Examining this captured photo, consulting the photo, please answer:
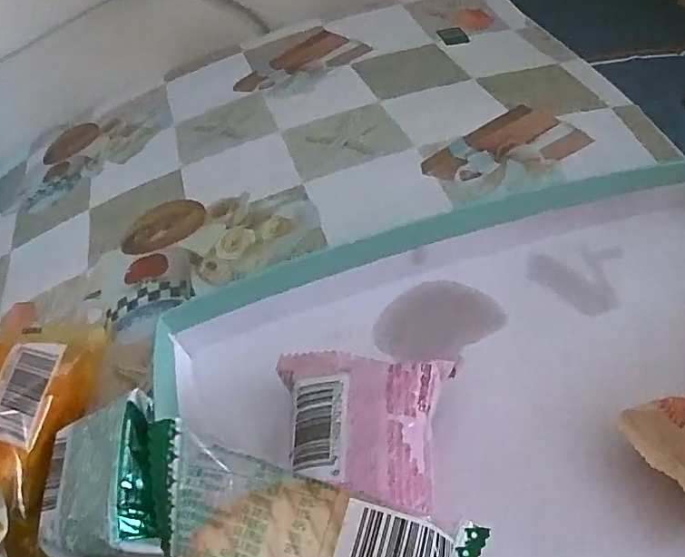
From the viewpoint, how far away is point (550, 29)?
0.40 meters

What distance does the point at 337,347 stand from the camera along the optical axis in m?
0.23

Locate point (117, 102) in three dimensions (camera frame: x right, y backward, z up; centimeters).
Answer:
(-18.1, -43.4, 16.1)

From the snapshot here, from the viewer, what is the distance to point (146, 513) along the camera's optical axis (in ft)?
0.57

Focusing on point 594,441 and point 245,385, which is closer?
point 594,441

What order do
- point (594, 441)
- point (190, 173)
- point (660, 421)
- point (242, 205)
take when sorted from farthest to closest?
point (190, 173) > point (242, 205) > point (594, 441) > point (660, 421)

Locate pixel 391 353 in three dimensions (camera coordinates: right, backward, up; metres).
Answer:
(0.020, -0.229, -0.031)

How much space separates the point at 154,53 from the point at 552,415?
0.42 meters

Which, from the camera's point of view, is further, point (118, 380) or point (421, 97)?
point (421, 97)

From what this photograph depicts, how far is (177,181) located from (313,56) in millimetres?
153

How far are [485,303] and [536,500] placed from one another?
8.8 centimetres

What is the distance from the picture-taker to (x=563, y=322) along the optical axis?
22.6cm

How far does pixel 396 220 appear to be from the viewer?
0.917ft

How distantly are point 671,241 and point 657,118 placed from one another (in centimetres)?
11.6

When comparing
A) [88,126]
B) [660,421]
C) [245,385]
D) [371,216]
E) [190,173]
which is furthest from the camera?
[88,126]

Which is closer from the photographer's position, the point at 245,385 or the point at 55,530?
the point at 55,530

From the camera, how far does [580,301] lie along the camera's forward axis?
0.760 ft

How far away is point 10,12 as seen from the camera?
358 millimetres

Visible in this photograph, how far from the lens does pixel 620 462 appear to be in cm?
18.4

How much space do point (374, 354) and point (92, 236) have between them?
20.2 cm

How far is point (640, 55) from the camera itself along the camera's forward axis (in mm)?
364

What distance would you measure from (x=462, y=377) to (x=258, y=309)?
92mm

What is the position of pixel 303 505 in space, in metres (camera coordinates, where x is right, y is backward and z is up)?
(-0.007, -0.100, -0.043)
